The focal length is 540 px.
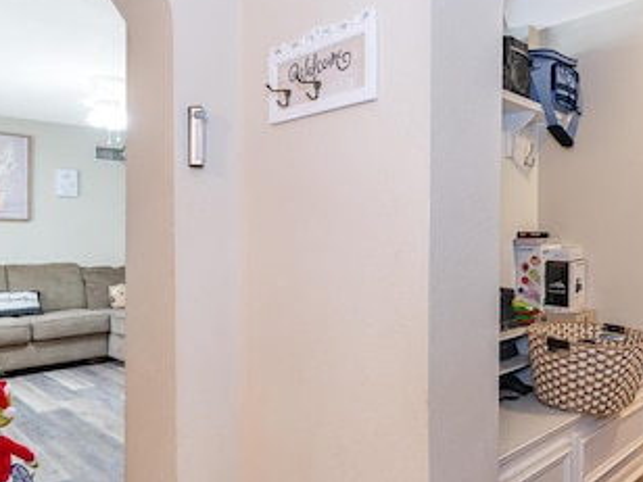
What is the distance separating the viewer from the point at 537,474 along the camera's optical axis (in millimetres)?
1870

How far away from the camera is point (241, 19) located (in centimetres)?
159

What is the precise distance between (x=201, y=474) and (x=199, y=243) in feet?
2.08

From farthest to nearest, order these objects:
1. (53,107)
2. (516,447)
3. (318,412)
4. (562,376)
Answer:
(53,107) → (562,376) → (516,447) → (318,412)

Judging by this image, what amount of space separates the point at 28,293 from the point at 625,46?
5252mm

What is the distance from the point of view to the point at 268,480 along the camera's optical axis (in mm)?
1508

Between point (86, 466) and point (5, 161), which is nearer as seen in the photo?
point (86, 466)

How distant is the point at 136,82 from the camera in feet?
5.33

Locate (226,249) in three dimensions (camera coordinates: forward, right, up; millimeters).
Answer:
(1562, -260, -22)

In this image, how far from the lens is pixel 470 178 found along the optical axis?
119 cm

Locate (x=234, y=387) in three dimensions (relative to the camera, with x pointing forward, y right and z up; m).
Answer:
(1.58, -0.24, -0.42)

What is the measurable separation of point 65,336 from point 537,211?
4.20 metres

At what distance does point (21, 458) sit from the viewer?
8.08 ft

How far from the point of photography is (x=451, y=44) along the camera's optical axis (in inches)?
44.6

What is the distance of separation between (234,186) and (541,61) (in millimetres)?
1809

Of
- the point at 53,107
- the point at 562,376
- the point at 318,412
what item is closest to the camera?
the point at 318,412

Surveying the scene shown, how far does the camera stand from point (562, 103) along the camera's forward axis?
2637mm

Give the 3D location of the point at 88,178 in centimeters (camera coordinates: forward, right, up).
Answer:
(630, -258, 72)

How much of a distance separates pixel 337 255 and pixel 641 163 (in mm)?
2077

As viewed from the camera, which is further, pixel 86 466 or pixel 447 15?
pixel 86 466

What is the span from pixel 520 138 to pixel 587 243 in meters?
0.67

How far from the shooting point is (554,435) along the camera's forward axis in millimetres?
1996

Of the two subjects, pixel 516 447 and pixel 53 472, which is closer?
pixel 516 447
